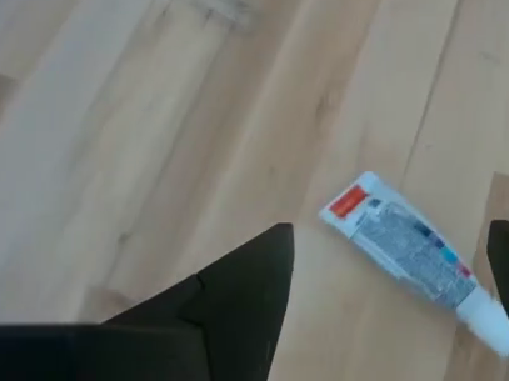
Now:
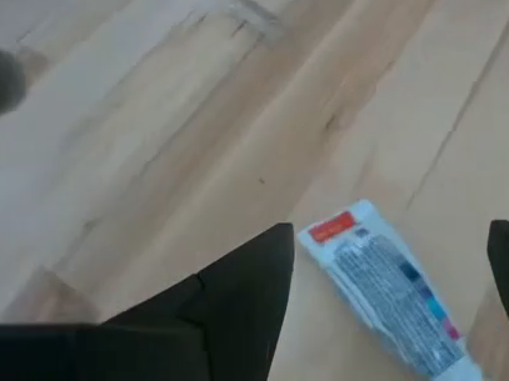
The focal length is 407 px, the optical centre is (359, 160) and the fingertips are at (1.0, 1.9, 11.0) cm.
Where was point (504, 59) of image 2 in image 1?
[465, 18]
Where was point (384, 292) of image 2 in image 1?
[404, 248]
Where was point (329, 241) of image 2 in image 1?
[349, 215]
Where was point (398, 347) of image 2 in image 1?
[423, 289]
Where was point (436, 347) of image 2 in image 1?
[455, 284]
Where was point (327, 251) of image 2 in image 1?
[349, 224]
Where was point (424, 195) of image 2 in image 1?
[417, 158]
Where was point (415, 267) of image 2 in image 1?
[426, 224]
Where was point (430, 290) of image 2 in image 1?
[442, 240]
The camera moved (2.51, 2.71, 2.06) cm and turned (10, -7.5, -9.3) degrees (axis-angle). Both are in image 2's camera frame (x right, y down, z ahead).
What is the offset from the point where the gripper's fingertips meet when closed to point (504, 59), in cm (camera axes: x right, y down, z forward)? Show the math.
Same point in image 1: (465, 18)
Lens distortion: small
Corrected for the turn = (465, 18) rotated by (-10, 7.5, 9.3) degrees = (535, 112)
Shift in y = 112 - 59 = 53 px
Pixels from centre = 112 - 160 = -48 px
Depth = (focal length · move down - pixels from centre · move ahead) / shift = (407 · 2.71 - (-48) · 2.06) / 53 = (1102.97 - (-98.88)) / 53 = 1201.85 / 53 = 22.7 cm
Right of the camera = (x - centre x) · depth / focal length = (504 - 359) · 22.7 / 407 = 8.1 cm
Down from the camera = (y - centre y) · depth / focal length = (59 - 160) · 22.7 / 407 = -5.6 cm
Offset = (right, down, depth) - fingertips = (8.1, -5.6, 22.7) - (1.0, 1.9, 11.0) = (7.1, -7.5, 11.7) cm
Between the fingers? no
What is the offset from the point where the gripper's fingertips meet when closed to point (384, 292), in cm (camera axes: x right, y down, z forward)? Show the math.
Same point in image 1: (404, 248)
Lens distortion: small
Corrected for the turn = (404, 248) rotated by (-10, 7.5, 9.3) degrees = (441, 340)
Shift in x = 441 - 384 = 57 px
Pixels from centre = 441 - 359 = 82 px
Depth = (focal length · move right - pixels from centre · move ahead) / shift = (407 · 2.51 - 82 · 2.06) / 57 = (1021.57 - 168.92) / 57 = 852.65 / 57 = 15.0 cm
Right of the camera = (x - centre x) · depth / focal length = (384 - 359) · 15.0 / 407 = 0.9 cm
Down from the camera = (y - centre y) · depth / focal length = (292 - 160) · 15.0 / 407 = 4.9 cm
Offset = (right, down, depth) - fingertips = (0.9, 4.9, 15.0) - (1.0, 1.9, 11.0) = (-0.1, 3.0, 4.0) cm
Between the fingers? no
